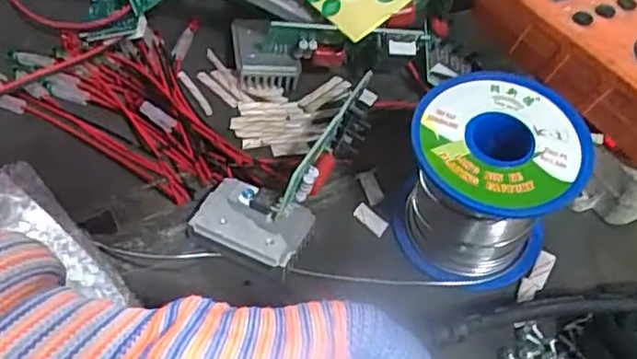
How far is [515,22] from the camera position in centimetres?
29.2

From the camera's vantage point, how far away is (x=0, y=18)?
35.9cm

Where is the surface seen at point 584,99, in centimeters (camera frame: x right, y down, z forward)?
(11.8, -3.5, 27.4)

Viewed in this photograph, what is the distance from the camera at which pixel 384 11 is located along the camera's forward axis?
0.30 m

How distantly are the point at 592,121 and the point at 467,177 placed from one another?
0.09m

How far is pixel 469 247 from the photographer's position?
25.5 centimetres

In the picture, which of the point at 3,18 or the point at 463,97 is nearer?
the point at 463,97

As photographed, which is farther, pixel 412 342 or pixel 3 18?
pixel 3 18

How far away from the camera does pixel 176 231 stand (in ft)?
0.88

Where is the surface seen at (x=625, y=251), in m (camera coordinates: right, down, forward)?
(0.140, 0.033, 0.281)

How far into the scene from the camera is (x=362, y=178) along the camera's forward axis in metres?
0.29

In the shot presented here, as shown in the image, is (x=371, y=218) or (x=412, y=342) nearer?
(x=412, y=342)

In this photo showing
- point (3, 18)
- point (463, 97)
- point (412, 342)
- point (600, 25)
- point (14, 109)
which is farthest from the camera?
point (3, 18)

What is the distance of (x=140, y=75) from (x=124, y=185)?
2.44 inches

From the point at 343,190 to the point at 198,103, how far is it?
0.09 metres

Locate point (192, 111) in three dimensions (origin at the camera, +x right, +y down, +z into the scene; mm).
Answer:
(-63, -34, 310)

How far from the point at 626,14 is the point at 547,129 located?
8.9 centimetres

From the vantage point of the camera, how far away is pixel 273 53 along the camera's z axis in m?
0.32

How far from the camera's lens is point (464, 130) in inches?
9.16

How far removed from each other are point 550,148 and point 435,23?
0.435ft

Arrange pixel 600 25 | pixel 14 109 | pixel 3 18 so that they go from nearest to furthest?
1. pixel 600 25
2. pixel 14 109
3. pixel 3 18

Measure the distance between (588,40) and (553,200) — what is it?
0.09 meters

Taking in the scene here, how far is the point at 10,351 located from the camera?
5.35 inches
